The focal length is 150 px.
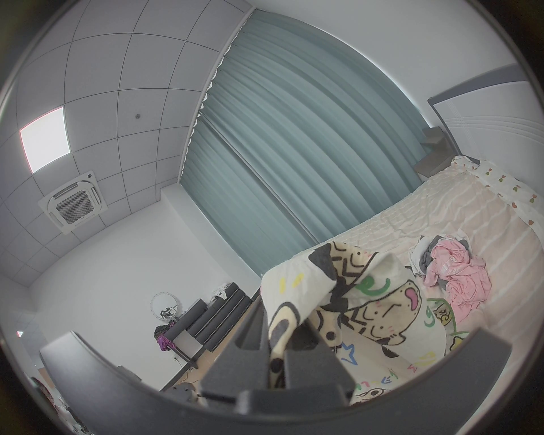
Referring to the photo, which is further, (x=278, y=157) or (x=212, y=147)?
(x=212, y=147)

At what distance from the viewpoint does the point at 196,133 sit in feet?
6.728

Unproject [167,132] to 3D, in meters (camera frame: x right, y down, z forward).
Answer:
(-1.583, -1.290, 1.744)

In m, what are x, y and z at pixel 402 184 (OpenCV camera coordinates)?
(1.223, -0.311, 1.065)

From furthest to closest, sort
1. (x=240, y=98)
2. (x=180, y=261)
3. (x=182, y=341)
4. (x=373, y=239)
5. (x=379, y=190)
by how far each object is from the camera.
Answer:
(x=180, y=261), (x=182, y=341), (x=240, y=98), (x=379, y=190), (x=373, y=239)

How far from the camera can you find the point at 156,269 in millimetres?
2185

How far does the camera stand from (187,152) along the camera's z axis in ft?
7.763

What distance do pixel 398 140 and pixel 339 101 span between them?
62.8cm

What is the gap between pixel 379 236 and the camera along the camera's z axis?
829 millimetres

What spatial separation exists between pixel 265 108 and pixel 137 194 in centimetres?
267.7

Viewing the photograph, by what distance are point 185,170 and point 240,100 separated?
1874mm

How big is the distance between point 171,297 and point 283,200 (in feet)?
8.314

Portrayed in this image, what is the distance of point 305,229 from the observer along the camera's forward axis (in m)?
1.821

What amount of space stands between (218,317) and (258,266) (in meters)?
1.158

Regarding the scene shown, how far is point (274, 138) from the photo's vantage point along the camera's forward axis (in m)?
1.499

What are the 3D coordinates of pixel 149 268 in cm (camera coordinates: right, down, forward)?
(-223.8, 92.5, 212.7)

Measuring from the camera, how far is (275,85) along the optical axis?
1.207 meters

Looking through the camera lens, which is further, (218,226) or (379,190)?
(218,226)

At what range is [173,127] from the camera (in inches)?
69.15

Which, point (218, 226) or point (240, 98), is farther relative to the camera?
point (218, 226)

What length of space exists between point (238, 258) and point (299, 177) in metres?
2.088

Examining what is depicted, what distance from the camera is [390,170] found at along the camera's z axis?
107.6cm

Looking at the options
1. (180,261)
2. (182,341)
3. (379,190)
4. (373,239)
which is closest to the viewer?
(373,239)
